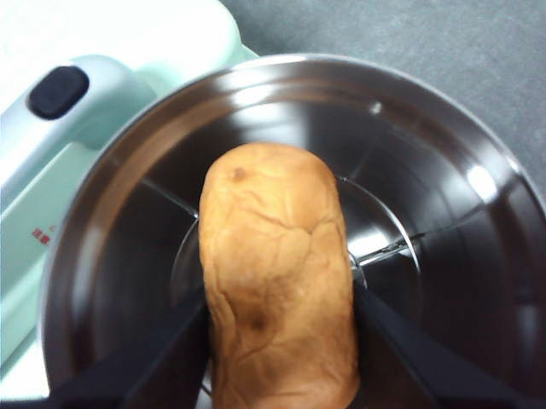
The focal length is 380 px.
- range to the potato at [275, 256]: 4 inches
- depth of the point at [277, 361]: 4 inches
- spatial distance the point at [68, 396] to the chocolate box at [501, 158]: Not in this picture
